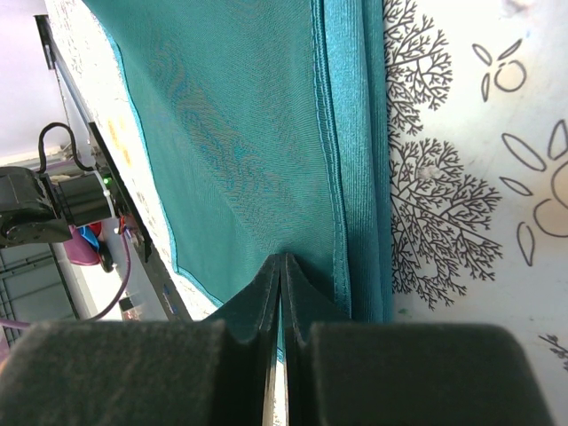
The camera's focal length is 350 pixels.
The point at column 319, row 75 is how far from the camera? Give it in meters. A rough figure will do.
Answer:
0.09
The point at column 354, row 142 is how far from the camera? Give it in meters. A rough figure will do.
Answer:
0.09
The point at column 436, row 299 is how far from the camera? Give it in meters. A rough figure will do.
Answer:
0.10
The point at column 411, row 25 is how far from the camera? Give it in meters. A rough figure will do.
Answer:
0.08
The point at column 327, row 232 is how far from the camera? Give it in meters. A rough figure will do.
Answer:
0.12
The point at column 29, row 186 is how far from the camera? Give it in meters. A rough figure will do.
Answer:
0.38
How far from the point at column 29, row 186 is the point at column 327, row 232? Give it in meters. A rough figure will do.
Answer:
0.40
